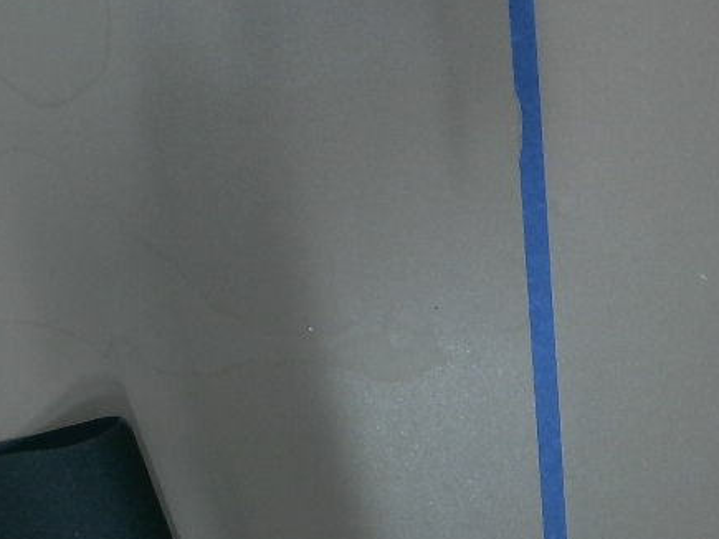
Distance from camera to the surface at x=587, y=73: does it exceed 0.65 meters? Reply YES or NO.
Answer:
NO
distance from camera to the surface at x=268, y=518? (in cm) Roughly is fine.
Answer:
About 35 centimeters from the camera.
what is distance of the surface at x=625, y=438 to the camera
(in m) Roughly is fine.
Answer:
Looks like 0.34 meters.
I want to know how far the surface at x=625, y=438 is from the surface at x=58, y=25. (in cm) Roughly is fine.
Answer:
Straight line: 30 centimeters.
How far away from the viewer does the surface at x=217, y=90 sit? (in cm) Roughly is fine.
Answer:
Estimated at 31 centimeters.
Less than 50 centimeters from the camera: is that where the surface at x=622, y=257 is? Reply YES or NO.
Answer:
YES
